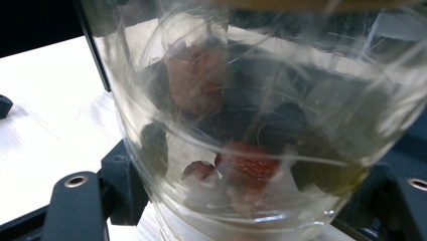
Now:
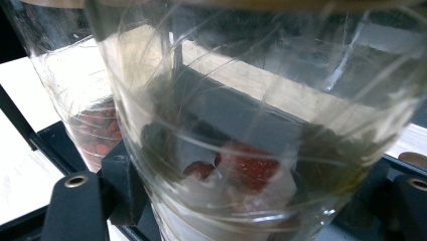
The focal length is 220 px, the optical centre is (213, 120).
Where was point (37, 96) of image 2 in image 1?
hidden
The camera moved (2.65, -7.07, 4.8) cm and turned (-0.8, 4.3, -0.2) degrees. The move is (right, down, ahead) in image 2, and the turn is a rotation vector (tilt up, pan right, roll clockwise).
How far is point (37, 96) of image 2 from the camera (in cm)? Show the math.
Match in image 1: hidden, so can't triangulate
Depth ≈ 28.2 cm
